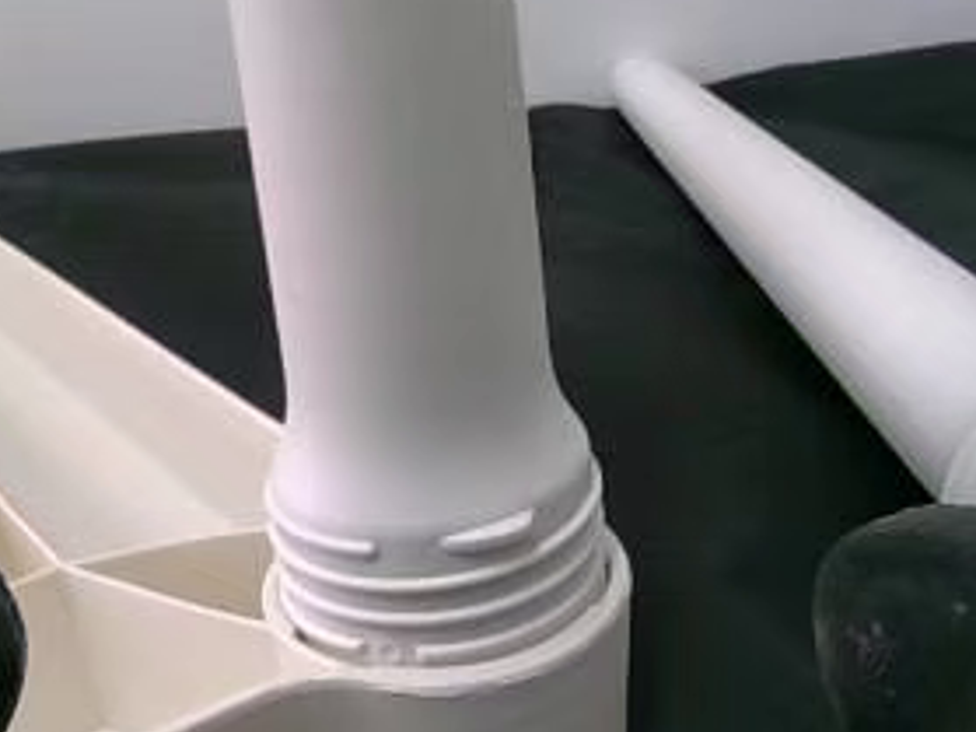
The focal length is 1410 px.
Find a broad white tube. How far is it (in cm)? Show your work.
Pixel: (435, 502)
Endpoints: (254, 144), (522, 115)
Apparent span = sqrt((522 - 254)^2 + (144 - 115)^2) = 270 px
Real span ≈ 3.5 cm
Depth = focal length * real span / apparent span = 1410 * 3.5 / 270 = 18.3 cm
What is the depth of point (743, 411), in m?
0.305
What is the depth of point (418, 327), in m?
0.186
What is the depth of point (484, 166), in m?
0.179
